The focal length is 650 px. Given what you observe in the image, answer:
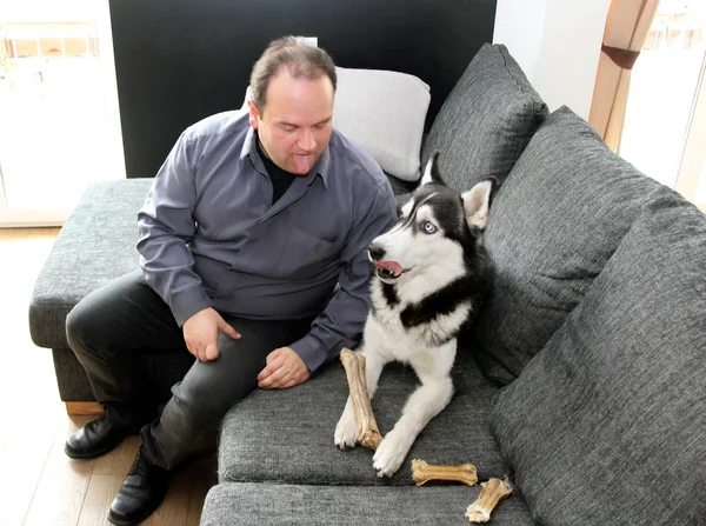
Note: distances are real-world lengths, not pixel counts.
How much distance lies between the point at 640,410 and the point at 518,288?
50cm

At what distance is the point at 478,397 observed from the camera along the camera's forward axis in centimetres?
165

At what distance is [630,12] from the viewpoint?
8.83 feet

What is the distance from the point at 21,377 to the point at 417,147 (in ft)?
5.83

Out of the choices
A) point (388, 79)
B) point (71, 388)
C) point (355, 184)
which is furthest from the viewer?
point (388, 79)

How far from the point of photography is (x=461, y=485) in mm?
1407

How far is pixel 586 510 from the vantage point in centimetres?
116

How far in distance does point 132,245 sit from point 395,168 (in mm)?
1055

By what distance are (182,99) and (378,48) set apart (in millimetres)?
975

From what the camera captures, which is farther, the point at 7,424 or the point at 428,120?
the point at 428,120

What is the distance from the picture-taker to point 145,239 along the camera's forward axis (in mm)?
1831

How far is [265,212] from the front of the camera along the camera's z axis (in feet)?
5.75

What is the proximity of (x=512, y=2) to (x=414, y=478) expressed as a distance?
2.15m

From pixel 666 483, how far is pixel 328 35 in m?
2.55

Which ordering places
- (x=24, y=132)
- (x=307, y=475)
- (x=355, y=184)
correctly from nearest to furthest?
(x=307, y=475) < (x=355, y=184) < (x=24, y=132)

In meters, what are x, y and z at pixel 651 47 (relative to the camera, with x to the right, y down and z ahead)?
(1.55, -1.12, 3.36)

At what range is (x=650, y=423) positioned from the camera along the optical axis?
3.58 feet

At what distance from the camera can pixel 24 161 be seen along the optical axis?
3.45 metres

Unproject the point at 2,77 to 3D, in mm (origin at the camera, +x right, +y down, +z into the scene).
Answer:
(-1758, -934, 3244)

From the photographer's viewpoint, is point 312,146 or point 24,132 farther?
point 24,132

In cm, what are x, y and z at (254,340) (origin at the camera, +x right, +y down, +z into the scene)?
(-27, 21, 175)

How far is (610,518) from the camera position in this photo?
111 cm
